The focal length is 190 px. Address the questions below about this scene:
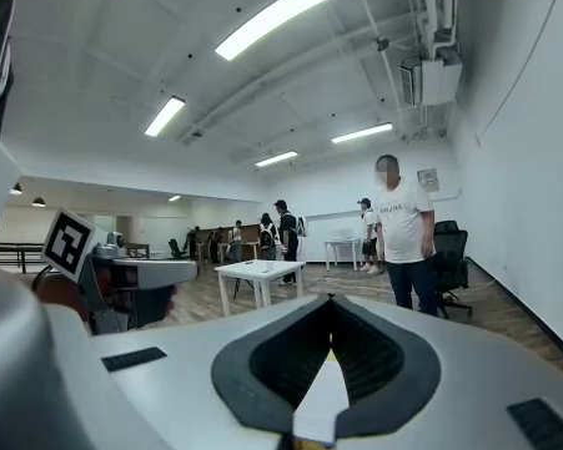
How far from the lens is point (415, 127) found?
3.09 meters

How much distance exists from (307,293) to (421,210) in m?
2.42

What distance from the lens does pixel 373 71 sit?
209.7 centimetres

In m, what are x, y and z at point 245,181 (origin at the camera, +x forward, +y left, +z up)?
(5.598, 1.091, 1.265)

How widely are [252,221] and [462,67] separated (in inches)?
252.61

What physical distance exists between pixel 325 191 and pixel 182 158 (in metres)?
3.66

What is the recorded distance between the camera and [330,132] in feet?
12.76

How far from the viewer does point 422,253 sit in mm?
1221

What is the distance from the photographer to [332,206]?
4882mm

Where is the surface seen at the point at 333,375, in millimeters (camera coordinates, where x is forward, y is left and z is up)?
(444, -119, -423)

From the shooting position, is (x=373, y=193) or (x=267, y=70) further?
(x=373, y=193)

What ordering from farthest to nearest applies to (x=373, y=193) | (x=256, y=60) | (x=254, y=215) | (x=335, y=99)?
(x=254, y=215) → (x=373, y=193) → (x=335, y=99) → (x=256, y=60)

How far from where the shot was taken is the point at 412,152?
3497 mm

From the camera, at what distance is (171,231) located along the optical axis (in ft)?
21.96

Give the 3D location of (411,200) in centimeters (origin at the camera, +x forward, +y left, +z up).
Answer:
(126.7, -103.0, 18.7)

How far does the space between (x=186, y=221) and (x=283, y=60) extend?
21.164ft

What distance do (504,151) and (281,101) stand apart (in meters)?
3.45

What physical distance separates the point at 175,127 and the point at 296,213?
379.8cm

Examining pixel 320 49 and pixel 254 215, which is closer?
pixel 320 49

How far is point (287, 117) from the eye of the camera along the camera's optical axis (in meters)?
3.53

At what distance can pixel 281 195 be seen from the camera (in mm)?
5923

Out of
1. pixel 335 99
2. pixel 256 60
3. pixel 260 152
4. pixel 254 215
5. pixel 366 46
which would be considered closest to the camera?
pixel 366 46
